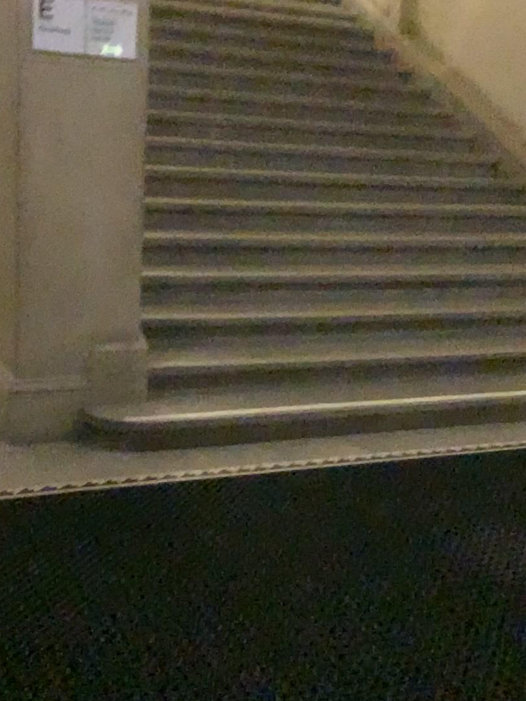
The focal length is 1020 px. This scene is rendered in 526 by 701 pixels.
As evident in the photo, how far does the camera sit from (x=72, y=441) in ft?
14.5

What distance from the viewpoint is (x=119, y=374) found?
15.7 ft

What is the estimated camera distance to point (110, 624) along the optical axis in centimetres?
289

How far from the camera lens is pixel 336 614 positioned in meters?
3.02

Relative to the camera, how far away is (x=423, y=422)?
4916 millimetres

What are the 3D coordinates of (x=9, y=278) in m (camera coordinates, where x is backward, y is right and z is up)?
(-4.38, -1.09, 0.31)

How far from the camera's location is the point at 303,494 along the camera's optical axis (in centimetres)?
400

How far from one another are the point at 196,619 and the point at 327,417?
2.02 meters

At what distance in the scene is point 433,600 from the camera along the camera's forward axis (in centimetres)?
314

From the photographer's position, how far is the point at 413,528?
3714mm

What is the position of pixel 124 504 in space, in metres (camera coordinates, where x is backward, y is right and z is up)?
(-3.80, -0.51, -0.57)

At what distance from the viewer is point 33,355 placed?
438cm

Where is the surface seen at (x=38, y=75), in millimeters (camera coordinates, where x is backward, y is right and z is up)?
(-4166, -917, 1121)
